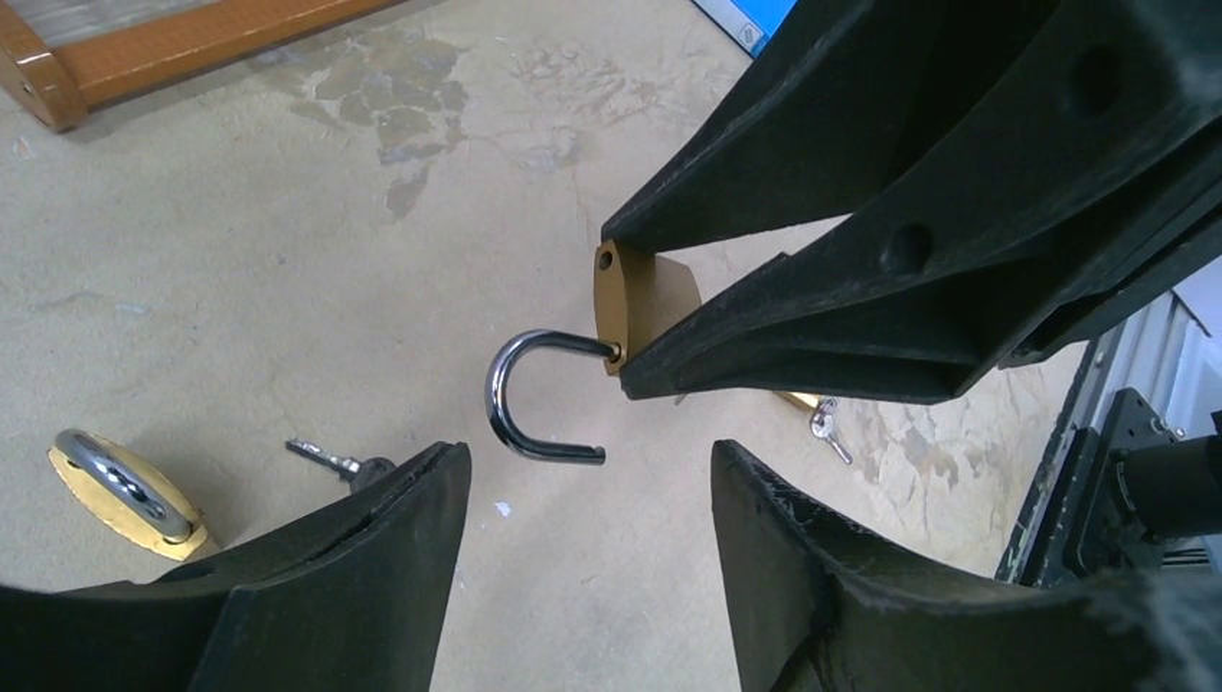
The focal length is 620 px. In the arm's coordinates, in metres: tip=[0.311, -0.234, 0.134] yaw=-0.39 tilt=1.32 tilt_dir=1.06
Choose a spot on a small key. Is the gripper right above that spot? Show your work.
Small key: at (353, 467)
Where the gripper would land: (587, 456)
Error right in the image ≈ -0.049 m
Error up in the image ≈ 0.023 m
Image right, in the arm's axes = (cos(yaw), sin(yaw)) = (cos(-0.39), sin(-0.39)) = (0.925, -0.380)
Image up, in the arm's axes = (-sin(yaw), cos(yaw)) = (0.380, 0.925)
Move = error right × image right + error up × image up = -0.049 × (0.925, -0.380) + 0.023 × (0.380, 0.925) = (-0.037, 0.040) m
Goal = tip + move = (0.311, -0.234) + (-0.037, 0.040) = (0.274, -0.194) m
Length of the move = √((-0.037)² + 0.040²) = 0.054 m
Lined up (within 0.02 m)? 0.054 ≥ 0.02, so no
